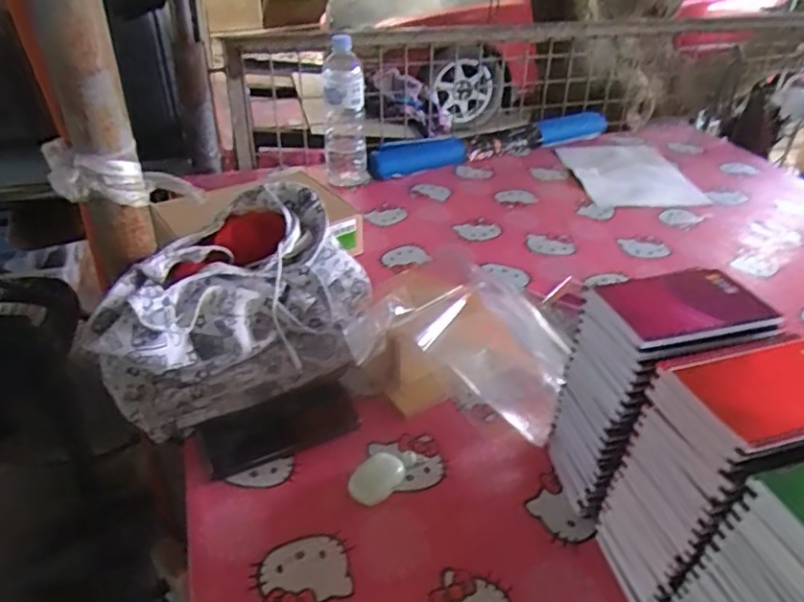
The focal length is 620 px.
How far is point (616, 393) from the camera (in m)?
0.523
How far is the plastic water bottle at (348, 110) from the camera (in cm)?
114.0
